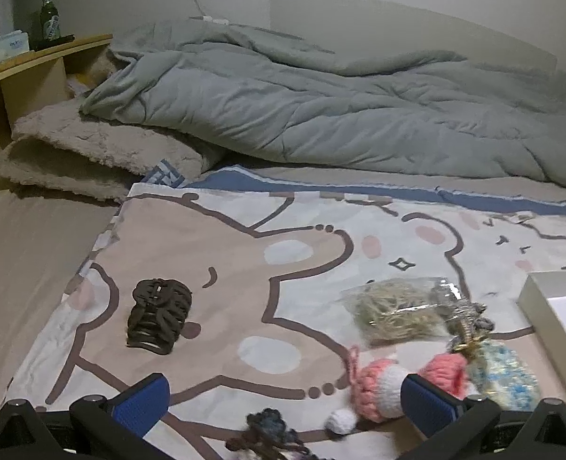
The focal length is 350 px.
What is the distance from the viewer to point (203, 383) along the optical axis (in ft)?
0.997

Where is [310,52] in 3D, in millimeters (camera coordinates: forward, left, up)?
(932, -77, 522)

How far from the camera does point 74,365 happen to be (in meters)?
0.299

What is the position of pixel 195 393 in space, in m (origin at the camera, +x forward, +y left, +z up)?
(0.293, 0.082, -0.149)

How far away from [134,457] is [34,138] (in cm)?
72.8

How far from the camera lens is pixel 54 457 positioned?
0.167 ft

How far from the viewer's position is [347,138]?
2.335 ft

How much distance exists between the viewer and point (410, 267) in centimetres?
44.4

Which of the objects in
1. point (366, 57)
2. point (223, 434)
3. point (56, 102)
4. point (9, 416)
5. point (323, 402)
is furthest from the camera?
point (366, 57)

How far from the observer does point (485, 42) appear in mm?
1020

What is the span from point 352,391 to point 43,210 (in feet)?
2.118

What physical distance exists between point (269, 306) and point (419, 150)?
536 mm

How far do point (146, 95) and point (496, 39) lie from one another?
4.032 feet

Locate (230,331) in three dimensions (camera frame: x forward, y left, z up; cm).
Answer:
(36.2, 5.7, -10.8)

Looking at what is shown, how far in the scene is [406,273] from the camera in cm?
43.4

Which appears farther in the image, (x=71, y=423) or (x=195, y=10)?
(x=195, y=10)

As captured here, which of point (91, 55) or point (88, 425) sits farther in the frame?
point (91, 55)

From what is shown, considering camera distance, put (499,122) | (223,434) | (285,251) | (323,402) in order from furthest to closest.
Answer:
1. (499,122)
2. (285,251)
3. (323,402)
4. (223,434)

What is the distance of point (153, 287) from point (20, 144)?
0.555 m

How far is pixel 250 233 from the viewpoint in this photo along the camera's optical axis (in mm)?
507

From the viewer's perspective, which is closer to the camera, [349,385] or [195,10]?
[349,385]

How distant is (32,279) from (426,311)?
541 millimetres

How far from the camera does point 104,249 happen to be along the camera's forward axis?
1.424 ft
